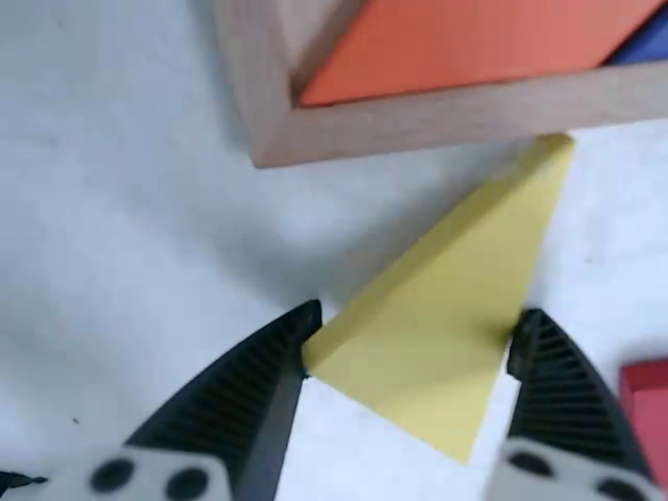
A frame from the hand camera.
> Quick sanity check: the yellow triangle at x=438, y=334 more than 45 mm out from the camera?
yes
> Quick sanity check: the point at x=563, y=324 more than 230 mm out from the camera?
no
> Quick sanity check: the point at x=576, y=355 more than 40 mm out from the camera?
yes
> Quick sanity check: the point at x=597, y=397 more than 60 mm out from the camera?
yes
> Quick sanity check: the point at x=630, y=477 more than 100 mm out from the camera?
no
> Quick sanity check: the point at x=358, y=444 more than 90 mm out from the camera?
yes
